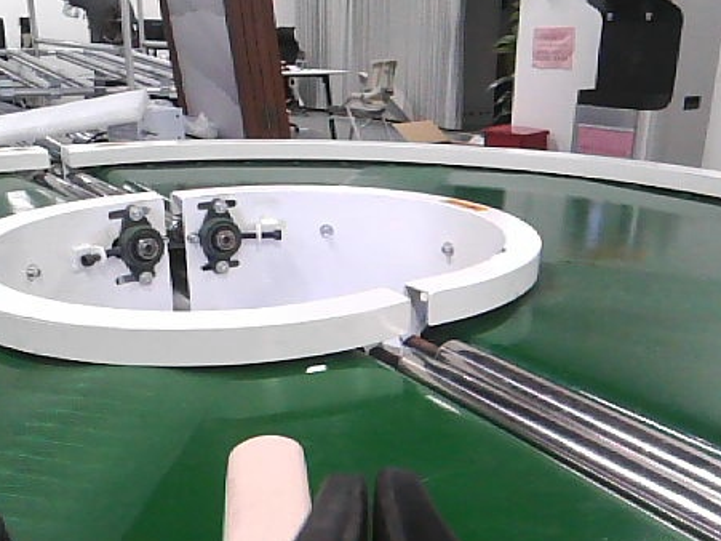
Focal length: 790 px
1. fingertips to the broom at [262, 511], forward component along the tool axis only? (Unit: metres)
Approximately 0.192 m.
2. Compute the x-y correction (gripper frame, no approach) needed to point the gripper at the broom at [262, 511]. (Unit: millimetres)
You'd move 42 mm to the left and 126 mm down.
